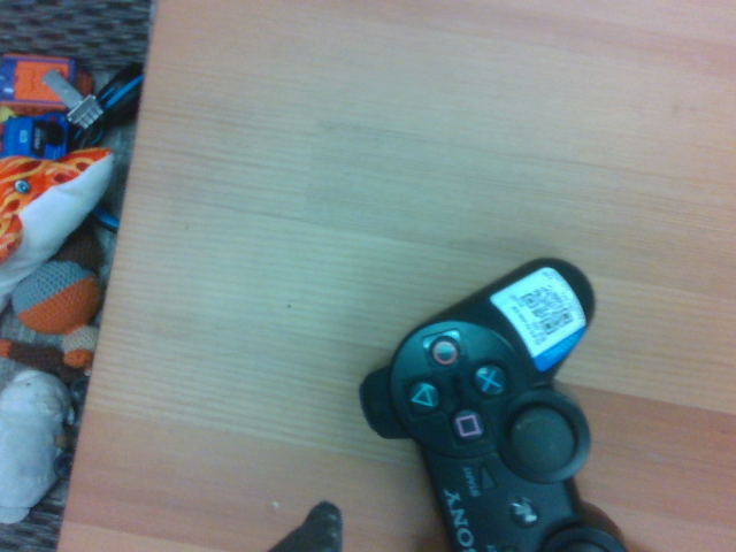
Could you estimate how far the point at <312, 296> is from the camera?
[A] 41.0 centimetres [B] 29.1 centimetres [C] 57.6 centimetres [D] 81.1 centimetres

[B]

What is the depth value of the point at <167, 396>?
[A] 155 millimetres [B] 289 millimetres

[B]

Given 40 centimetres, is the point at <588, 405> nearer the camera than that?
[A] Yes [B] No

[A]

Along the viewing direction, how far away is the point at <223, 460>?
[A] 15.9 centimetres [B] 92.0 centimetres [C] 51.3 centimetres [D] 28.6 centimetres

[D]

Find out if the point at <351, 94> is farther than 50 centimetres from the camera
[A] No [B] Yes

[A]

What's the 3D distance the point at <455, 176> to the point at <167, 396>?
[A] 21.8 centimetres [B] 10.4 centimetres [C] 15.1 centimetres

[C]

